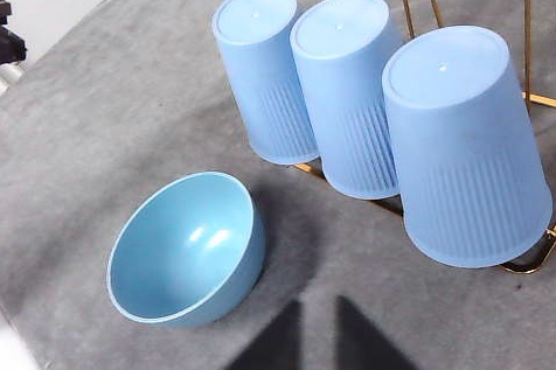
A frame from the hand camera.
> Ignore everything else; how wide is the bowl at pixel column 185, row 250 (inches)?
4.6 in
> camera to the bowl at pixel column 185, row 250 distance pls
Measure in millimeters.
422 mm
